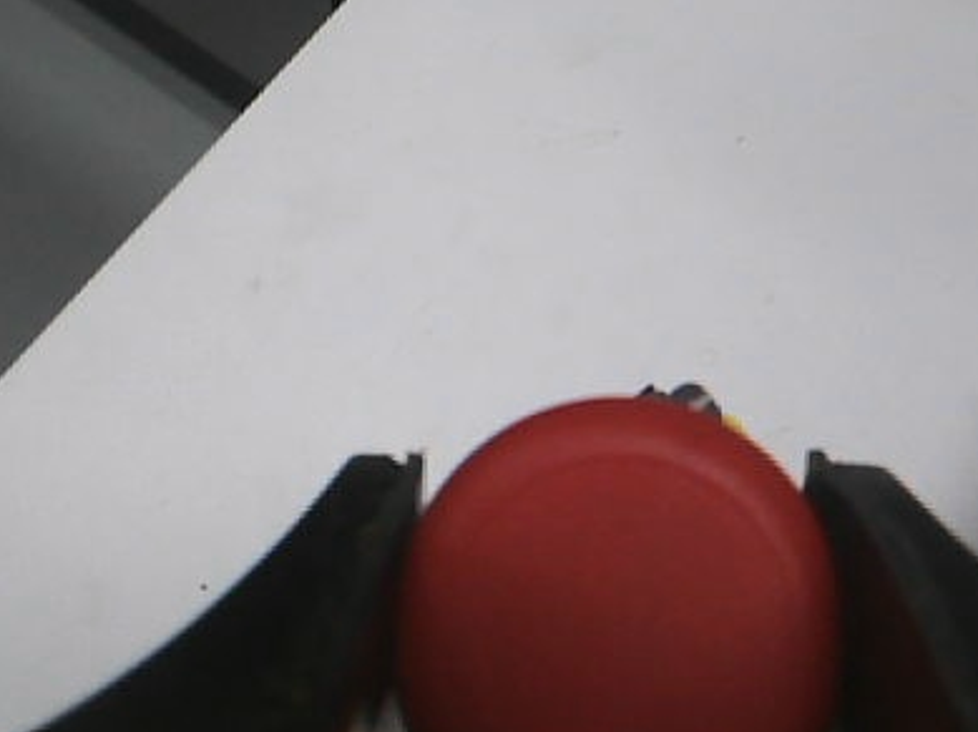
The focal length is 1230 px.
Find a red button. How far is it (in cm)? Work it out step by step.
Pixel: (617, 635)
Edges: (398, 638), (835, 638)
Size in pixels = 835 - 398 = 437 px
True size ≈ 3.7 cm
Depth = focal length * true size / size in pixels = 1230 * 3.7 / 437 = 10.4 cm
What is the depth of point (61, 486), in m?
0.308
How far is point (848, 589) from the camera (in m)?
0.108
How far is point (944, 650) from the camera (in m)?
0.086
